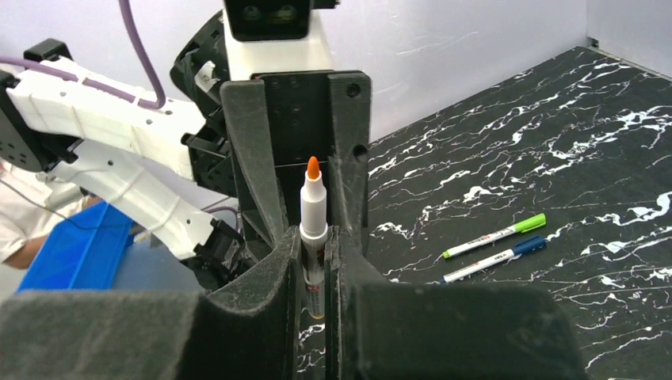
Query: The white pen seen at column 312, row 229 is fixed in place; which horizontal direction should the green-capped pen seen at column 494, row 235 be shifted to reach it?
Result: left
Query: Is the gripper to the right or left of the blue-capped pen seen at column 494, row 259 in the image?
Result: left
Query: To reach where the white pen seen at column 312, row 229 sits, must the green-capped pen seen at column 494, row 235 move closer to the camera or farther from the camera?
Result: closer
